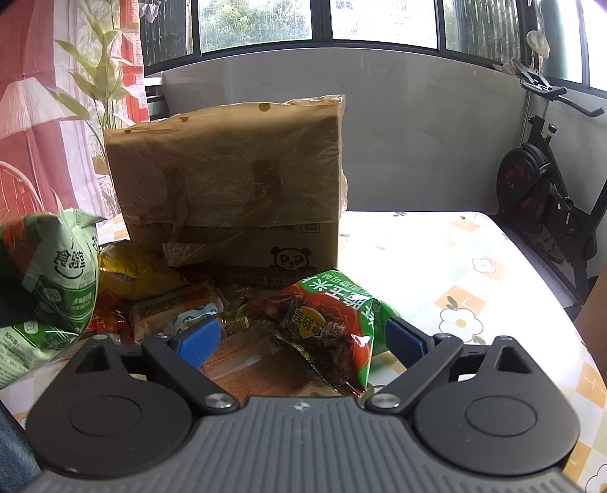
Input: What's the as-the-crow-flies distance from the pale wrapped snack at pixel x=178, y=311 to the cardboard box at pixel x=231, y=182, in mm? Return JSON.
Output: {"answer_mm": 157}
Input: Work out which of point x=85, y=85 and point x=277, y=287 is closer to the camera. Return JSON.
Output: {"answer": "point x=277, y=287"}
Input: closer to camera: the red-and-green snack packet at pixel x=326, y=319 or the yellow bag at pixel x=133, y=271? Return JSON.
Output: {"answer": "red-and-green snack packet"}
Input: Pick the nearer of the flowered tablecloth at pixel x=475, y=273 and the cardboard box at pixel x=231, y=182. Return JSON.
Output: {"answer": "cardboard box"}
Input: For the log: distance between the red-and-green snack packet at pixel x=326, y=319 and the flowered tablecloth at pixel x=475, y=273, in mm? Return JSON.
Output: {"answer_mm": 279}
